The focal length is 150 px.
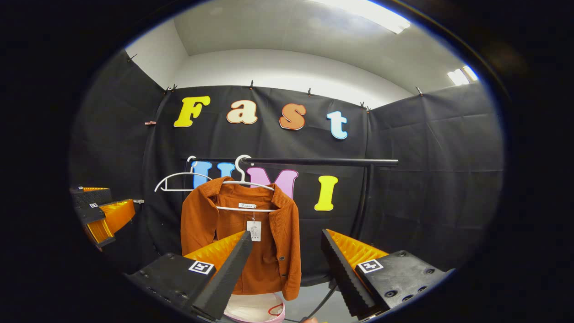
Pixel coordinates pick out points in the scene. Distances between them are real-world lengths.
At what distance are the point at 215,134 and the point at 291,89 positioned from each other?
870 mm

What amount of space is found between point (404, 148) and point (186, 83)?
7.269 ft

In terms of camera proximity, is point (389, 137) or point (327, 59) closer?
point (389, 137)

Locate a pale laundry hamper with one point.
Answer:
(252, 309)

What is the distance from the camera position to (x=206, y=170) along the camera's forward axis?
905mm

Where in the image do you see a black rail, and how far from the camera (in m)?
(311, 162), 0.342 m

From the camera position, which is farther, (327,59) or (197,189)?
(327,59)

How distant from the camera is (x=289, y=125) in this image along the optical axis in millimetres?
1111

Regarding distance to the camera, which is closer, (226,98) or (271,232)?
(271,232)

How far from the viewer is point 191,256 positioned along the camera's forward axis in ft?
0.242

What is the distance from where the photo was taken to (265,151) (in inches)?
40.71

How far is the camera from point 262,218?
1.504 ft

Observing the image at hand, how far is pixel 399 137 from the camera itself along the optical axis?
0.962m

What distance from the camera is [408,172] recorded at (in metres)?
0.793

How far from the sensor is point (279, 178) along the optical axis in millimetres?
1009

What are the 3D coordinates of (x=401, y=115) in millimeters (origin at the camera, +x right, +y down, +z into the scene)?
(1037, -484, 968)

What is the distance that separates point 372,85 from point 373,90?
0.444 feet

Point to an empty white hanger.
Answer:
(179,180)

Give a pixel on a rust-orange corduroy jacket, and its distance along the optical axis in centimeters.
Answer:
(216, 226), 37.4 centimeters

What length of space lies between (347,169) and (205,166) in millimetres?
1101

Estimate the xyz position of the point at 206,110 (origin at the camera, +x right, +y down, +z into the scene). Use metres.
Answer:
(-0.623, -0.457, 0.956)
